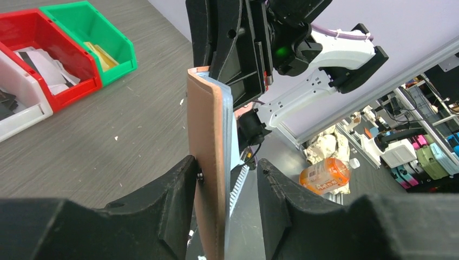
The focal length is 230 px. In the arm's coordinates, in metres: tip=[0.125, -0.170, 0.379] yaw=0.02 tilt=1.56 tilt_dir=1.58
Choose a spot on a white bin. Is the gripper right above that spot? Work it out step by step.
White bin: at (18, 83)
Spot straight below the gripper: (94, 256)
Error right in the picture ~ -0.212 m
Error up in the picture ~ 0.230 m
Picture right, in the arm's axes = (cos(yaw), sin(yaw)) = (cos(0.02), sin(0.02)) = (1.000, 0.020)
Picture up, in the arm's axes = (-sin(yaw), cos(yaw)) = (-0.020, 1.000)
Move = error right * picture right + error up * picture up = -0.212 * (1.000, 0.020) + 0.230 * (-0.020, 1.000) = (-0.217, 0.226) m
Target = tip + move = (0.125, -0.170) + (-0.217, 0.226) = (-0.092, 0.056) m
Length of the move = sqrt((-0.217)**2 + 0.226**2) = 0.313 m
Lined up (within 0.02 m)? 0.313 >= 0.02, so no
